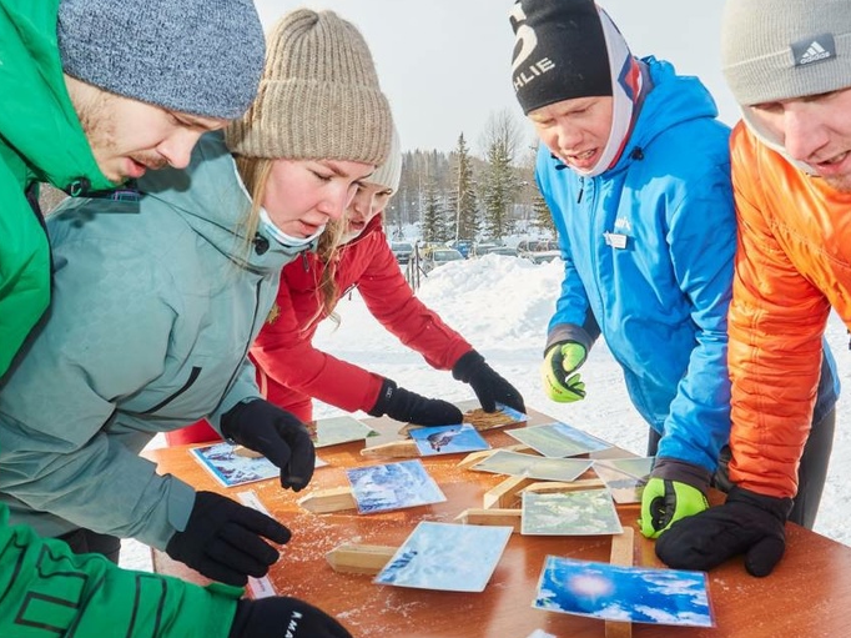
farther target (the spot at x=822, y=117, the gray knit hat near x=161, y=11)	the spot at x=822, y=117
the spot at x=850, y=132 compared to the beige knit hat near x=316, y=95, nearer	the spot at x=850, y=132
distance from camera to the photo card with ice near x=624, y=592	104 centimeters
viewer distance to the spot at x=160, y=35	86 centimeters
depth at the wooden block near x=624, y=561	114 centimeters
the spot at x=748, y=455 range from camera	126 centimeters
Euclidean distance the gray knit hat near x=161, y=11 to the beige knit hat near x=316, y=95	40 centimeters
